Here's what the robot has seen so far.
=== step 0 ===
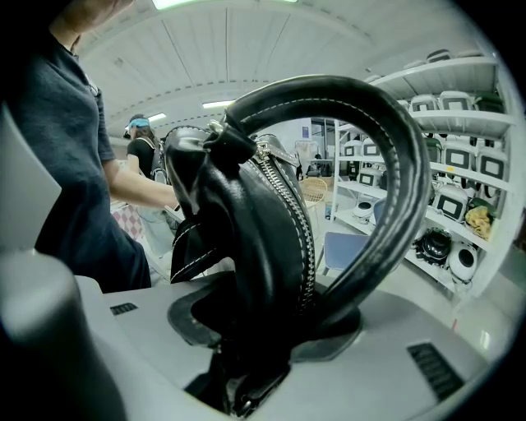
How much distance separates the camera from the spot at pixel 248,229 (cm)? 6.4
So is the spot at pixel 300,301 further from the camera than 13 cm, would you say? no
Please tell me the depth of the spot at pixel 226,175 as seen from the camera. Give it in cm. 6.8
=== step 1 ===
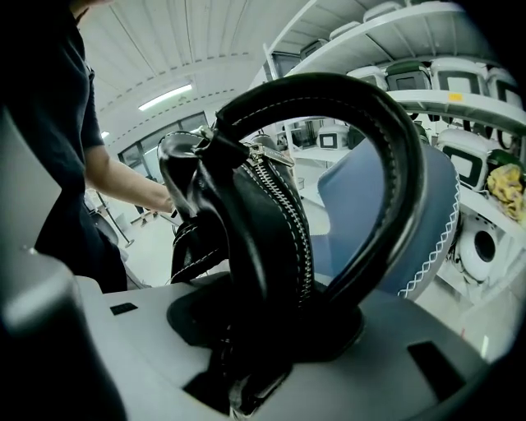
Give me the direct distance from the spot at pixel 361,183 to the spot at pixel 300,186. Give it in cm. 137.0
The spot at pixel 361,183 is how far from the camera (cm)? 25.6
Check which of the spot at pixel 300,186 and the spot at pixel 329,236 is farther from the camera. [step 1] spot at pixel 300,186
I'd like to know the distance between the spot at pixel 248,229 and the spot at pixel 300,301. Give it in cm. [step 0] 5.5
